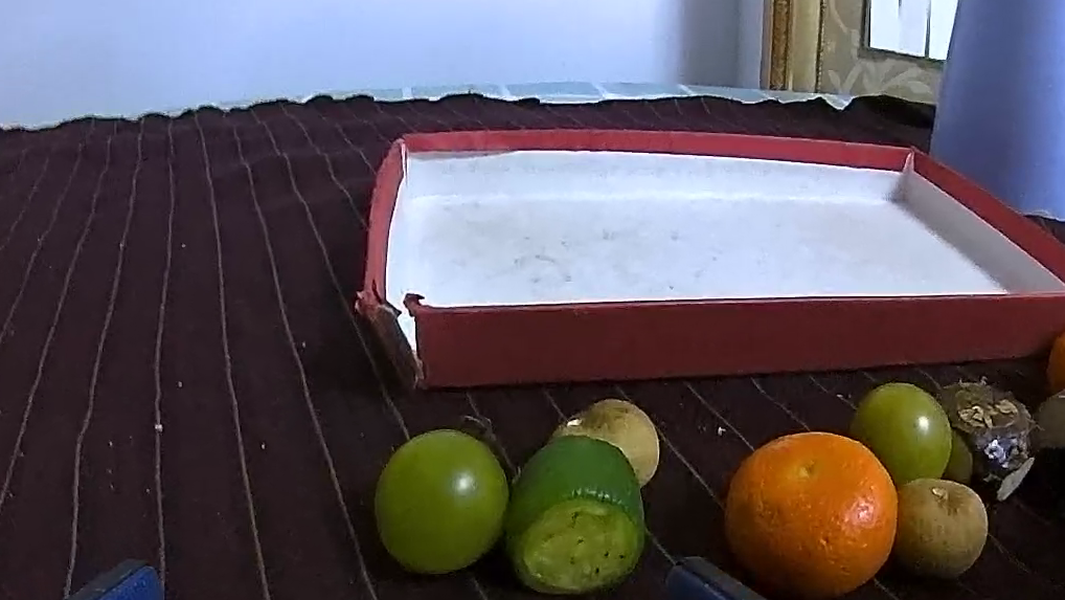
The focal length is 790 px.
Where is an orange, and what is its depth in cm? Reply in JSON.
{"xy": [809, 506], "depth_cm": 16.0}
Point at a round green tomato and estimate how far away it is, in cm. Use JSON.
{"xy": [443, 492], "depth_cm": 17.5}
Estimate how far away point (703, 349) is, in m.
0.243
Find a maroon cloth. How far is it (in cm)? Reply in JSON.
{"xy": [99, 346], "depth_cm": 28.8}
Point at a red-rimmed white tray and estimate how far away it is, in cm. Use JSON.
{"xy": [518, 256], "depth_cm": 34.1}
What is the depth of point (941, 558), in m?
0.158
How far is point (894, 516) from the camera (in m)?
0.160
